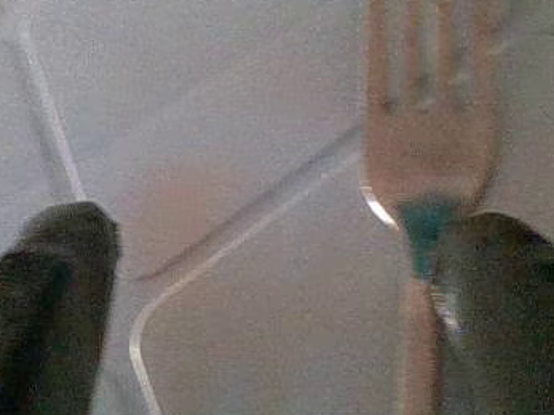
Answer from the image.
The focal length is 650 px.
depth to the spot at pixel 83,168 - 0.133m
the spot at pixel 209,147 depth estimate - 0.129m
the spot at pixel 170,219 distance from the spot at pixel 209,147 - 0.017m
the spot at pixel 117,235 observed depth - 0.111m
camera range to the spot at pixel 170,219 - 0.121m
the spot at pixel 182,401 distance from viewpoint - 0.102m
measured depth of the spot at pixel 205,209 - 0.121m
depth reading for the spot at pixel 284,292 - 0.109m
